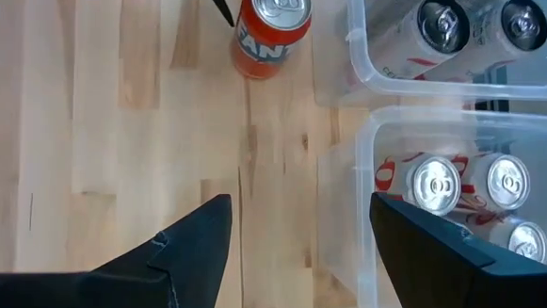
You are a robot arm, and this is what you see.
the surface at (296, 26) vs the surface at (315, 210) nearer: The surface at (296, 26)
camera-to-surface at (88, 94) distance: 333 mm
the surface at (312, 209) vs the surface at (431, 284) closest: The surface at (431, 284)
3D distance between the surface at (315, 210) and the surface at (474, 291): 322 mm
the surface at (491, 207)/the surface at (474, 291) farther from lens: The surface at (491, 207)
